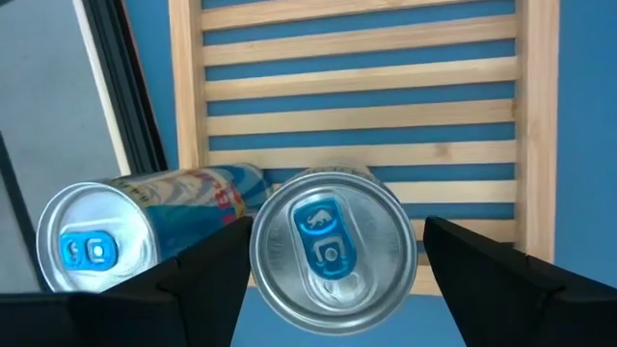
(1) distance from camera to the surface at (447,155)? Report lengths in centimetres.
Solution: about 21 centimetres
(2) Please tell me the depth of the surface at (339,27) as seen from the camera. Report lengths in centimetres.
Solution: about 22 centimetres
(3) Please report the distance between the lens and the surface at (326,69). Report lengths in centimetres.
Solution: about 23 centimetres
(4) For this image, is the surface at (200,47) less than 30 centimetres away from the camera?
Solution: yes
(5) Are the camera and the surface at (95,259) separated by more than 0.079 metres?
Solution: yes
